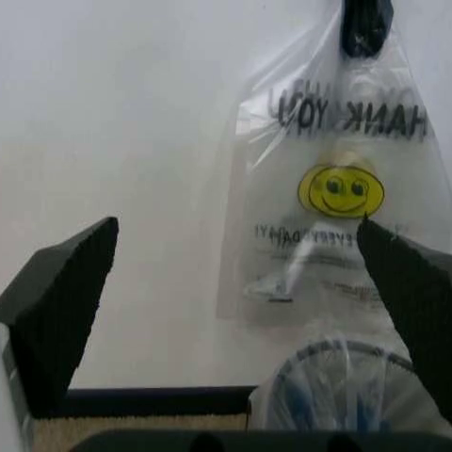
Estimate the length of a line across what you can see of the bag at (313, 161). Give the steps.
Actual size: about 29.9 cm
Edges: (233, 157), (442, 168)
Size in the image = sqrt((442 - 233)^2 + (168 - 157)^2) = 209 px
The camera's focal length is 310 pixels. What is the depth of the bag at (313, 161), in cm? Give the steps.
Depth = focal length * actual size / size in the image = 310 * 29.9 / 209 = 44.3 cm
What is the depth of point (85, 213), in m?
0.473
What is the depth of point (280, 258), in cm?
47.5
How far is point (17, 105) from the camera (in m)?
0.422
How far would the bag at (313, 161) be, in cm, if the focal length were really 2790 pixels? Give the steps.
Depth = focal length * actual size / size in the image = 2790 * 29.9 / 209 = 399.1 cm
